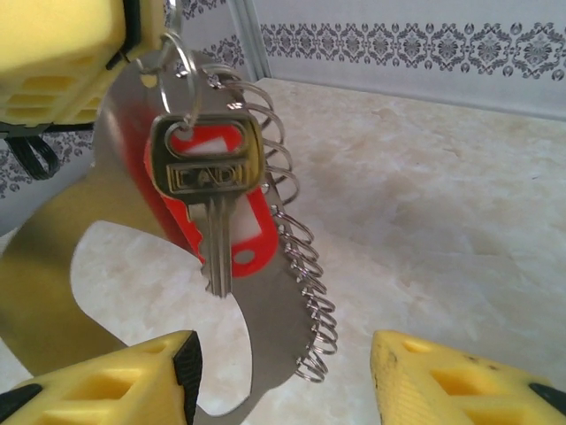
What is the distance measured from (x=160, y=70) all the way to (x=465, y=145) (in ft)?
1.537

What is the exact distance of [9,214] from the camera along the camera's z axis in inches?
23.85

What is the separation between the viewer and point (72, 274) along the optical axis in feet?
1.495

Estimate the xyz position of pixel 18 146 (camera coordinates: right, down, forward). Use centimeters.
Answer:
(-12.7, -3.3, 16.5)

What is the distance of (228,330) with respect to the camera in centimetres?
33.5

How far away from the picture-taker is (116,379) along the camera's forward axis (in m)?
0.073

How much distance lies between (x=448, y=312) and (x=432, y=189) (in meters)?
0.166

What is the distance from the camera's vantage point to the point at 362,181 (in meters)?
0.455

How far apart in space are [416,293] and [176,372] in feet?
0.934

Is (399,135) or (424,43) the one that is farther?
(424,43)

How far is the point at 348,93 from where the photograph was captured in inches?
25.80

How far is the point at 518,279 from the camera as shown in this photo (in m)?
0.303

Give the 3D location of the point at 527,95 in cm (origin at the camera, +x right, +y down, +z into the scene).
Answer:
(34.9, -17.3, 49.2)

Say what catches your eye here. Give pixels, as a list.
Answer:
- key [210,199]
- red tag [252,232]
- keyring [209,168]

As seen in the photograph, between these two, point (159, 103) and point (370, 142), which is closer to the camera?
point (159, 103)

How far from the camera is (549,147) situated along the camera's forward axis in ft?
1.370

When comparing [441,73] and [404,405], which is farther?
[441,73]

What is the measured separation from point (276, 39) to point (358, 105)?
300 millimetres
